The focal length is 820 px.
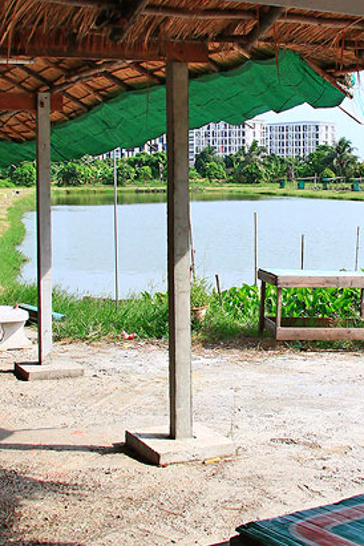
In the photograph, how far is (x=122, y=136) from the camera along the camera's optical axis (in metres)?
7.80

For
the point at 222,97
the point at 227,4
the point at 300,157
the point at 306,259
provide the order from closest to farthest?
the point at 227,4 < the point at 222,97 < the point at 306,259 < the point at 300,157

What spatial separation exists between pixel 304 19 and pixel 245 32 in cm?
54

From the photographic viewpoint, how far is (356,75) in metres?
4.73

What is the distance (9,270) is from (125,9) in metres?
19.1

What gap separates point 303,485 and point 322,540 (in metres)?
2.86

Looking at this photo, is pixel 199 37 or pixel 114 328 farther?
pixel 114 328

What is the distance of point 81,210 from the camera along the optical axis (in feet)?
155

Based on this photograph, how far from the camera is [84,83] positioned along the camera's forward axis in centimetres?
667

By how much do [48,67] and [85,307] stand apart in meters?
5.31

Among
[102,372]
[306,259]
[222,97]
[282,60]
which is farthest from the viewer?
[306,259]

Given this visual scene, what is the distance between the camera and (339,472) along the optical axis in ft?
16.2

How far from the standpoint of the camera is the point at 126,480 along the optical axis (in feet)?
16.0

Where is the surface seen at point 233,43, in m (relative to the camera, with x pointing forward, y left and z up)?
(4.56, -0.29, 1.31)

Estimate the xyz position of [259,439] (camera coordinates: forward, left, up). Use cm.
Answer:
(566, -53, -112)

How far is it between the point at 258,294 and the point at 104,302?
2.20m

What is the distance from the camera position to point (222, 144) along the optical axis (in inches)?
1829

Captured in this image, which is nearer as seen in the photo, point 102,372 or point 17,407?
point 17,407

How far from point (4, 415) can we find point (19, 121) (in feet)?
13.4

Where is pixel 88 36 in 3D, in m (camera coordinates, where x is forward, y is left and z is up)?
(4.45, 0.51, 1.30)

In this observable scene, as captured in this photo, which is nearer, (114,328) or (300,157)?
(114,328)

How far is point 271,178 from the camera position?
31.6m

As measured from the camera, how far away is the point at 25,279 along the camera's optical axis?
20.8 m
